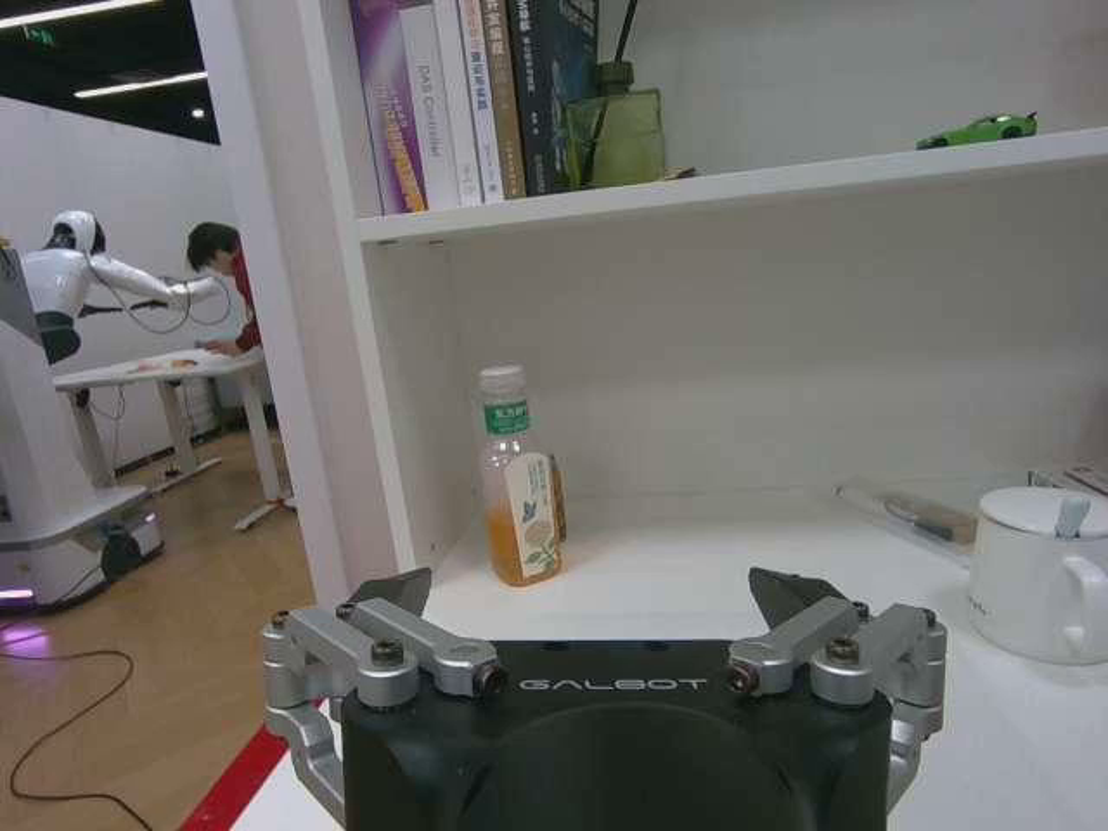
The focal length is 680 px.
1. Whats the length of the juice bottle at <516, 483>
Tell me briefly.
close to 205 mm
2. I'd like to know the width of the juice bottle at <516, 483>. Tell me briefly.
I'd estimate 64 mm.
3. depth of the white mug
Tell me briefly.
Estimated at 439 mm.
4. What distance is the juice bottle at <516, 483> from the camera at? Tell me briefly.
Around 615 mm.
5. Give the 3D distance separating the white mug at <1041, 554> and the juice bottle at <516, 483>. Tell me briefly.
394 mm
